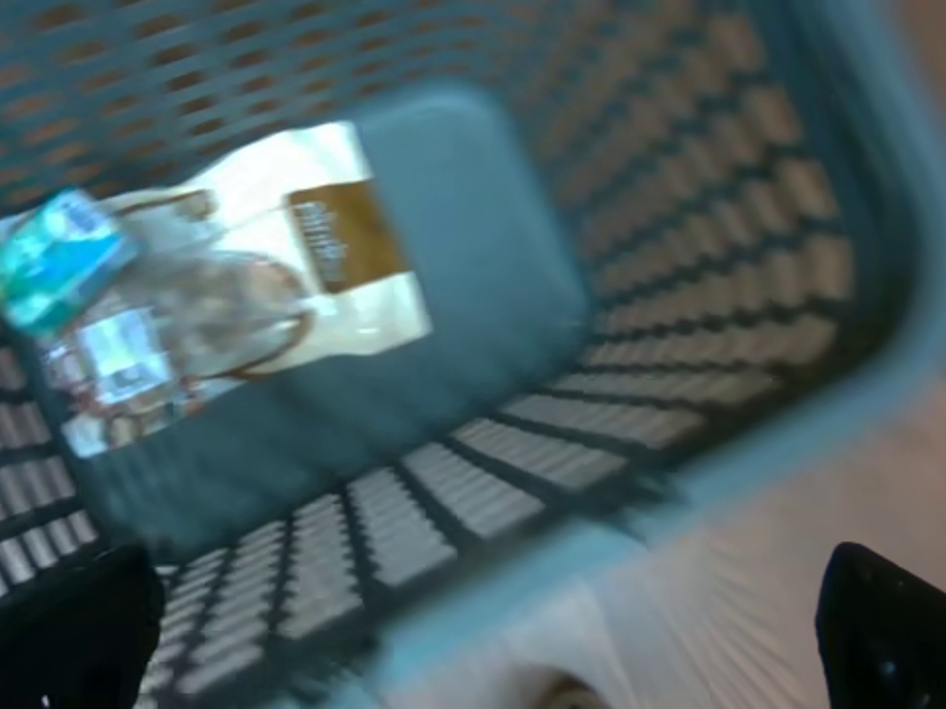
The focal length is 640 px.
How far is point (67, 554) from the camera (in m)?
0.342
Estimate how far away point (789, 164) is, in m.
0.270
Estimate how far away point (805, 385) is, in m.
0.230
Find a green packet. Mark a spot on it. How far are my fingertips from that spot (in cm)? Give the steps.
Where the fingertips would meet: pixel (453, 583), depth ≈ 9.5 cm
Green packet: pixel (44, 276), depth ≈ 35.2 cm
Forward = object depth − fingertip depth = 35.2 − 9.5 = 25.7 cm
Right of the fingertips ≈ -23.0 cm
Down from the fingertips ≈ -7.8 cm
Straight-line distance = √(forward² + right² + down²) = √(25.7² + (-23.0)² + (-7.8)²) = 35.4 cm
